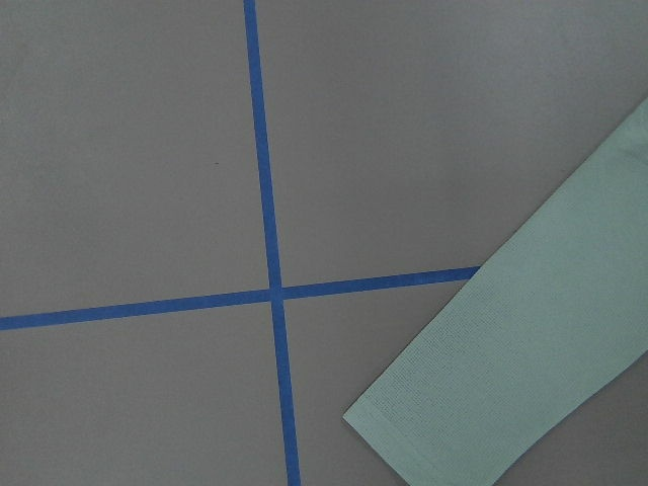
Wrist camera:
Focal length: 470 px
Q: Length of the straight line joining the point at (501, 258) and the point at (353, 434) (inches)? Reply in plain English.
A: Going straight from the point at (501, 258) to the point at (353, 434) covers 7.4 inches.
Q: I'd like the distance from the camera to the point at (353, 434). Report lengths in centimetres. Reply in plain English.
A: The estimated depth of the point at (353, 434) from the camera is 37.2 centimetres.
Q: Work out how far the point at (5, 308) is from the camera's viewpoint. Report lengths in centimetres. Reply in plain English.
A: In this image, the depth of the point at (5, 308) is roughly 37.0 centimetres.
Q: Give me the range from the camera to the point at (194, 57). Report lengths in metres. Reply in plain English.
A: The point at (194, 57) appears at a camera distance of 0.404 metres.
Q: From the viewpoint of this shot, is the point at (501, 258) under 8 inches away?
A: No.
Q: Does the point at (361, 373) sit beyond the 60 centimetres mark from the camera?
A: No.
